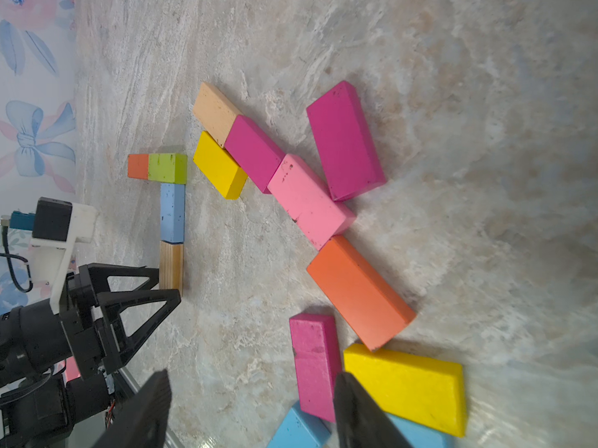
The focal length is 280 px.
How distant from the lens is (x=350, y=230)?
0.189 meters

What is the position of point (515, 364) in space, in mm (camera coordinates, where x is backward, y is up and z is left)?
(-147, -61, -99)

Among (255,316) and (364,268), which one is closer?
(364,268)

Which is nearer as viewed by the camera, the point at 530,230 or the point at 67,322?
the point at 530,230

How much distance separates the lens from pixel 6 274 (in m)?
0.506

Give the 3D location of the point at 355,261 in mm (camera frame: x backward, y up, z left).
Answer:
(-173, -21, -31)

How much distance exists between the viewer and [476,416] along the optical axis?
0.155 m

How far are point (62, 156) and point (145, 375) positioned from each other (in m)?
0.499

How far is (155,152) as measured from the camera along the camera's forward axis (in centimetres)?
33.2

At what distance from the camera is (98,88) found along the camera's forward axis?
0.432 m

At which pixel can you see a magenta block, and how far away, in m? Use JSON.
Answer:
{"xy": [313, 362], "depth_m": 0.192}

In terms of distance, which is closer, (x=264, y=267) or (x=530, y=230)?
(x=530, y=230)

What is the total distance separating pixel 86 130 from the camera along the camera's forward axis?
476mm

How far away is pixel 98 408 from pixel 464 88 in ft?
1.927

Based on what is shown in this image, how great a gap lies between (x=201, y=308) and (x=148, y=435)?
23.0 cm

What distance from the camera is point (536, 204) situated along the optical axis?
0.144 m

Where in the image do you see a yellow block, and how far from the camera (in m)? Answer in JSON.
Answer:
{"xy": [407, 385], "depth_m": 0.159}

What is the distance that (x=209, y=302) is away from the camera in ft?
0.918

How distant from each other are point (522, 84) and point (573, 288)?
86 mm
